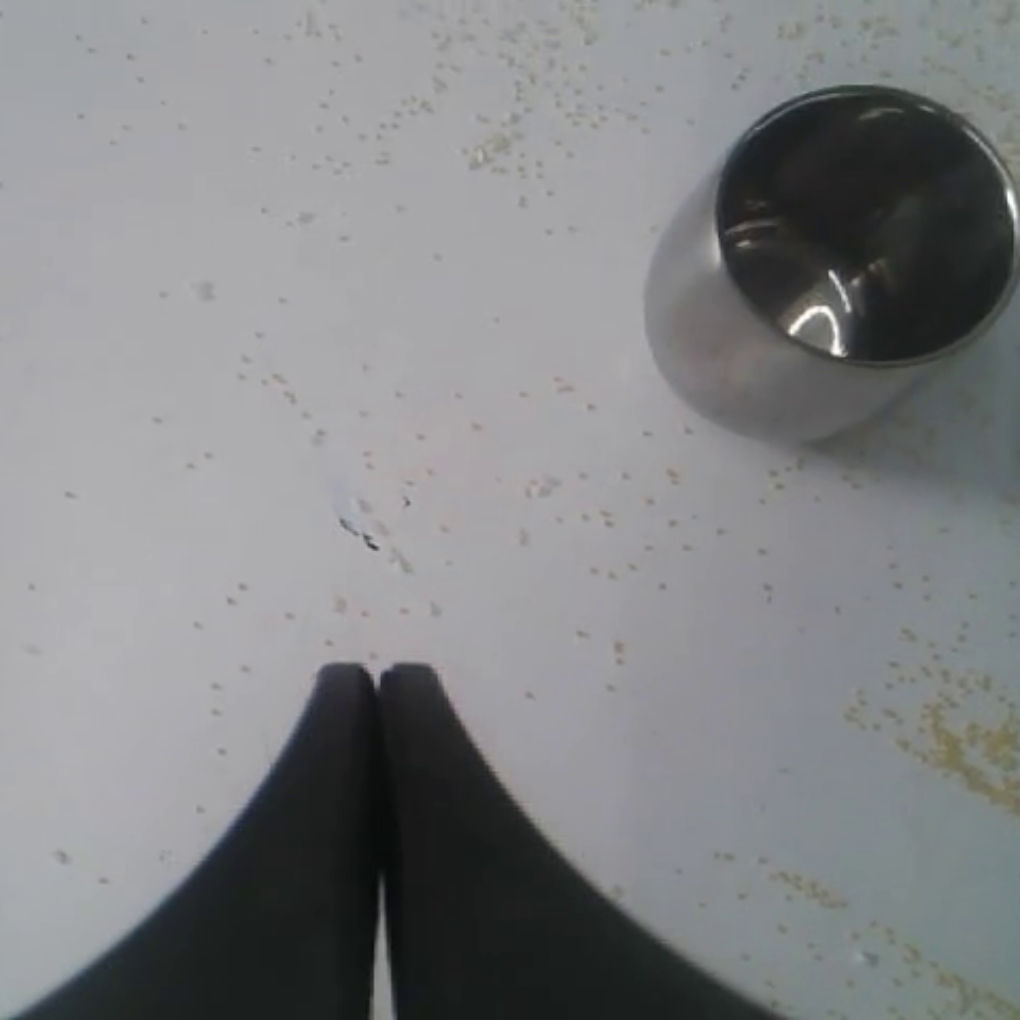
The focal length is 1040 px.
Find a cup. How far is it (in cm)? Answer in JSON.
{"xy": [853, 245], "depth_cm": 27.9}
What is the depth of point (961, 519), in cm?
29.3
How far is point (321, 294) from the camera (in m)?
0.316
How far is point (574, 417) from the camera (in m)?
0.305
